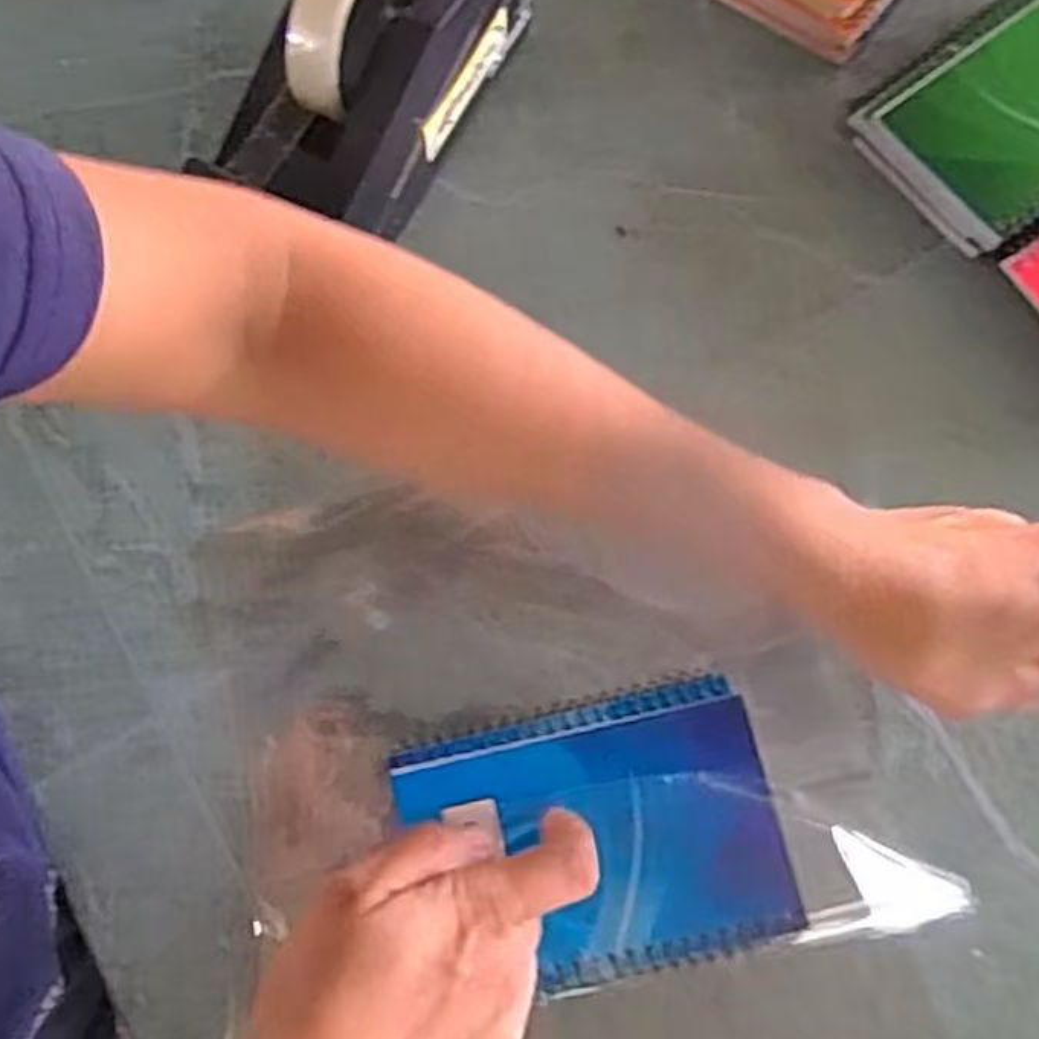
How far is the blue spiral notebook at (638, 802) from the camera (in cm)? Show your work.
Endpoints: (396, 821), (752, 731)
True size ≈ 13.0 cm
Size in pixels = √((752 − 396)² + (821 − 731)²) = 367 px
Focal length ≈ 1060 px
Depth = focal length × true size ÷ size in pixels = 1060 × 13.0 ÷ 367 = 37.5 cm
